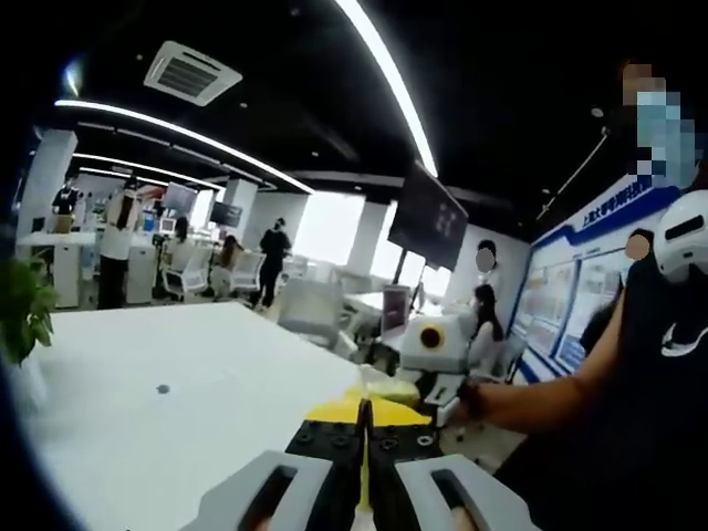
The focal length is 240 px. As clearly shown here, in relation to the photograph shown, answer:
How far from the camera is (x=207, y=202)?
506.1cm

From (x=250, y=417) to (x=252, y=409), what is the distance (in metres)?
0.031

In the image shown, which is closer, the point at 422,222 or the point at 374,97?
the point at 422,222

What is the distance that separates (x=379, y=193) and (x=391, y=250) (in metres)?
1.305

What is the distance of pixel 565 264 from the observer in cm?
190.3

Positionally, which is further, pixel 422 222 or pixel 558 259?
pixel 558 259

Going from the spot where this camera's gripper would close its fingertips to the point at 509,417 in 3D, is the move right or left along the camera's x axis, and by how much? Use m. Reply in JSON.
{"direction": "right", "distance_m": 0.217}

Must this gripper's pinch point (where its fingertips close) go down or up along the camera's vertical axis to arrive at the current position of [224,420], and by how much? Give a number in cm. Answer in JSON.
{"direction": "down", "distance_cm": 25.9}

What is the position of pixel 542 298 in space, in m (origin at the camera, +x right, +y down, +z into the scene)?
(2.288, 0.158, 2.398)

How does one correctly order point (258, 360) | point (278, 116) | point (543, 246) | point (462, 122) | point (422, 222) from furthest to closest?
point (543, 246)
point (278, 116)
point (462, 122)
point (422, 222)
point (258, 360)

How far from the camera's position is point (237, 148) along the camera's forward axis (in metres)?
2.963

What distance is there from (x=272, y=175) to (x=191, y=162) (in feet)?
7.405

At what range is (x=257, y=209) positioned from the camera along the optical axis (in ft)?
18.510

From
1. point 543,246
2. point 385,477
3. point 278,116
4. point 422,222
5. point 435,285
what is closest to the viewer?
point 385,477

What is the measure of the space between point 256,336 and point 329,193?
16.101 feet

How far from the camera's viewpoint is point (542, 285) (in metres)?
2.531

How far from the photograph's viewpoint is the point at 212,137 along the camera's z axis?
260.6cm

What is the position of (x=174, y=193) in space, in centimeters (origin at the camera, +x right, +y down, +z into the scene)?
(-247.6, -120.1, 208.3)

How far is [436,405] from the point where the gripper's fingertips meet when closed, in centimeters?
14.3

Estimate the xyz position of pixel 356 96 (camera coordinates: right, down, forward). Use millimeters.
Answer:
(-98, -2052, 1927)

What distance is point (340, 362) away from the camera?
91.4cm

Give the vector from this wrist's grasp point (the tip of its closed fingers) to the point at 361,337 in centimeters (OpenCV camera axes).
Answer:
(-4.4, 48.6, 225.5)

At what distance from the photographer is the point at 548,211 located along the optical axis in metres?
2.617

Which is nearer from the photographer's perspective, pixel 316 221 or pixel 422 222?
pixel 422 222

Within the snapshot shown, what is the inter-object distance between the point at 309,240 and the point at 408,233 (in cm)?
467.3

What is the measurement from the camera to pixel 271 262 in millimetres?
3353

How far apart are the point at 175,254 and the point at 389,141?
309.7cm
